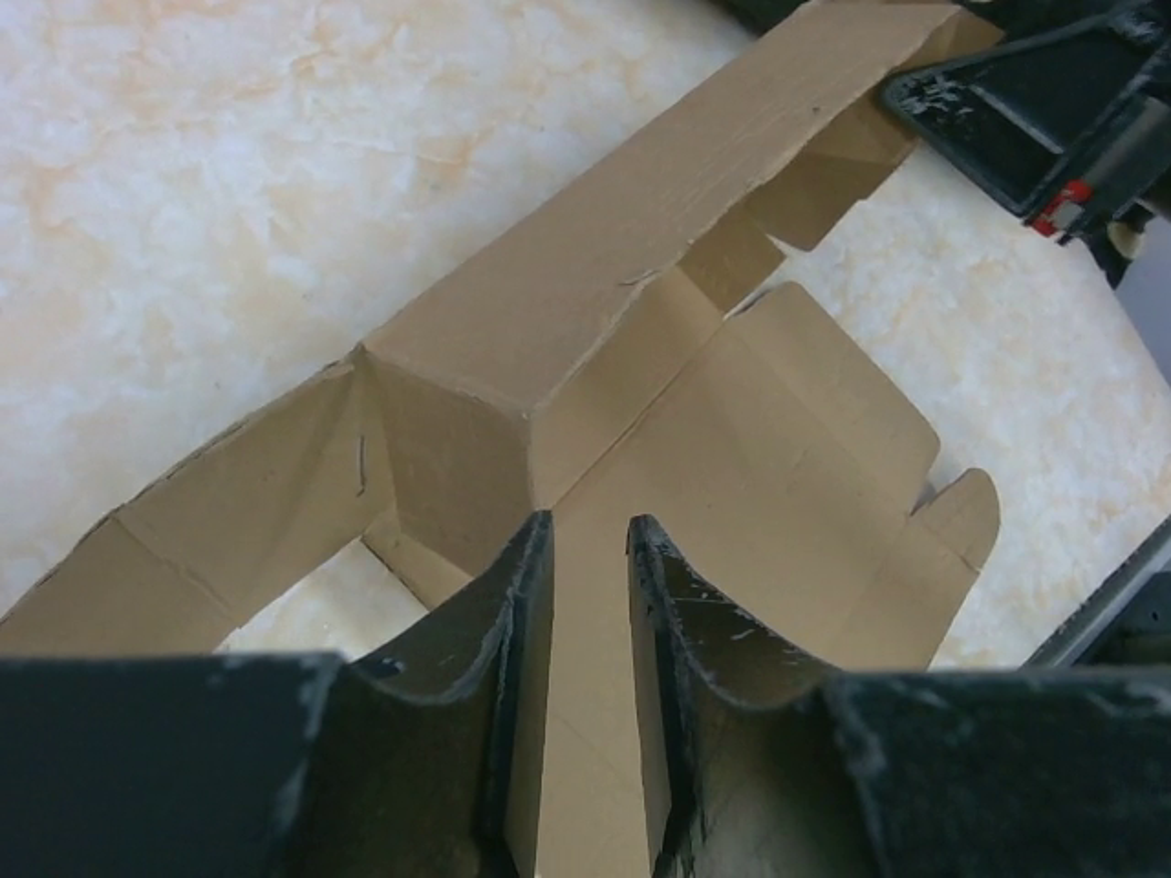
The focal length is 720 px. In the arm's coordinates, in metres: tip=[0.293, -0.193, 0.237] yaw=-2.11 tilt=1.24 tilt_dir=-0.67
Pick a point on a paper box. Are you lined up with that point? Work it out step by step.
Paper box: pixel (595, 315)
Going straight down, the gripper lands at: (445, 625)
Error right in the image ≈ 0.002 m
Error up in the image ≈ 0.056 m
Image right, in the arm's axes = (cos(yaw), sin(yaw)) = (cos(-2.11), sin(-2.11)) = (-0.513, -0.858)
Image up, in the arm's axes = (-sin(yaw), cos(yaw)) = (0.858, -0.513)
Move = error right * image right + error up * image up = 0.002 * (-0.513, -0.858) + 0.056 * (0.858, -0.513) = (0.047, -0.030) m
New position = tip + move = (0.293, -0.193) + (0.047, -0.030) = (0.340, -0.223) m
Length of the move = sqrt(0.047^2 + (-0.030)^2) = 0.056 m
Lined up (within 0.02 m)? 0.056 >= 0.02, so no
